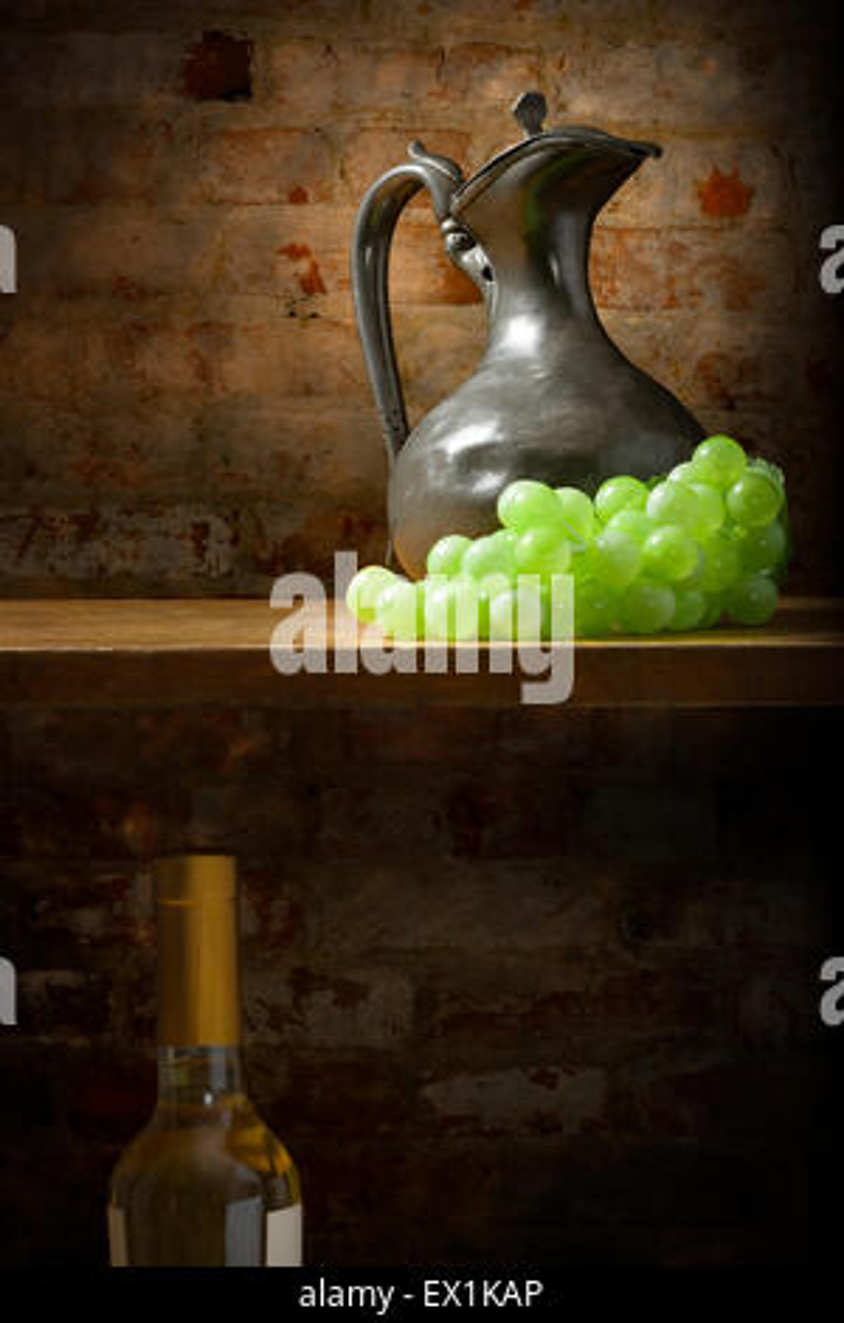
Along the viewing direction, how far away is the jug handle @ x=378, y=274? 44.5 in
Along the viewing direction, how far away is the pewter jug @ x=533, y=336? 41.4 in
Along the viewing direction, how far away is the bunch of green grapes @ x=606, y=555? 36.6 in
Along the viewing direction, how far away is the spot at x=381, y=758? 48.9 in
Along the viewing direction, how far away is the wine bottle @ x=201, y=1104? 36.4 in
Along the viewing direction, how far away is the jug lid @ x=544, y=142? 40.1 in
